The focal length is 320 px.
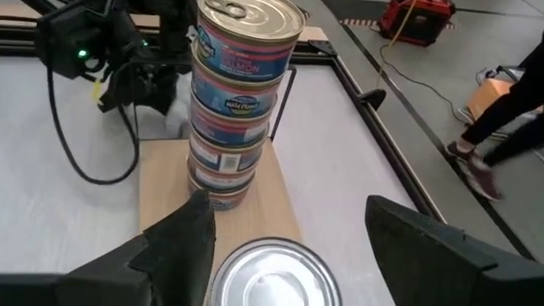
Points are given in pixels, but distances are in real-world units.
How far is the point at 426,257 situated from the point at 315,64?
74.7 centimetres

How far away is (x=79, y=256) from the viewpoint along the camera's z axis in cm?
38.1

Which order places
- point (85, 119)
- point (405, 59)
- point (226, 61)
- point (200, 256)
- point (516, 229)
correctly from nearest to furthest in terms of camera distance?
point (200, 256), point (226, 61), point (85, 119), point (516, 229), point (405, 59)

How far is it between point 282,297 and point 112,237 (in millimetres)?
287

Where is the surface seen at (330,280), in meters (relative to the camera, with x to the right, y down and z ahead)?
(0.040, 0.087, 0.222)

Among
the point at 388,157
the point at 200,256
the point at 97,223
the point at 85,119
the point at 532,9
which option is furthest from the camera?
the point at 532,9

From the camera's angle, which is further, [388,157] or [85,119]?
[388,157]

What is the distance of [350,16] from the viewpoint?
3.111m

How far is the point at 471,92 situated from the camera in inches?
105.89

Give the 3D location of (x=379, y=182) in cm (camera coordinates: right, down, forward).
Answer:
(18.9, 5.3, 57.6)

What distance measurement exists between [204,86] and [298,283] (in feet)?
0.585

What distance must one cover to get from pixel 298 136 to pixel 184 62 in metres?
0.252

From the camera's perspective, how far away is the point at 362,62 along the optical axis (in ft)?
8.535

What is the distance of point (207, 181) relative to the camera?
37.5cm

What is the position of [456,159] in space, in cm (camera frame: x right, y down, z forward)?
(117.5, 4.4, 207.4)

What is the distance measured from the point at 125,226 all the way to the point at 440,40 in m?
3.566

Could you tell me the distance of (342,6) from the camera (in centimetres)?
322.7

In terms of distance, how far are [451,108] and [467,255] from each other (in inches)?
108.82

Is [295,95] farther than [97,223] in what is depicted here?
Yes

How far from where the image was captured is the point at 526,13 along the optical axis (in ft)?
13.663

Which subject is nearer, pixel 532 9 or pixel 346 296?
pixel 346 296

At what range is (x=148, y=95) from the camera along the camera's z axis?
459mm

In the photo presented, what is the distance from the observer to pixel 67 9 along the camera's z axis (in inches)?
14.46
